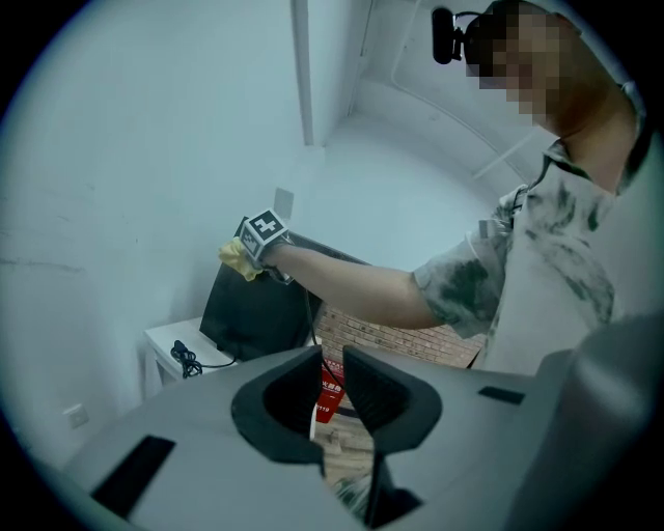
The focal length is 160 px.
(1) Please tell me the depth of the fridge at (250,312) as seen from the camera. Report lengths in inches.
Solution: Around 18.6 in.
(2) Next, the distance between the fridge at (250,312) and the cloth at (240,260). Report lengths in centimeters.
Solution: Around 17.6 cm.
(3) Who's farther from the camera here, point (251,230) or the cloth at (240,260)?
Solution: The cloth at (240,260).
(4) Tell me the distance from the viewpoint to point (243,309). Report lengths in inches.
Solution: Around 18.6 in.
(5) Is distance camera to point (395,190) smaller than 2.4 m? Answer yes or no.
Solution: Yes.
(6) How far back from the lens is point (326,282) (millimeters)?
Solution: Around 265 mm.
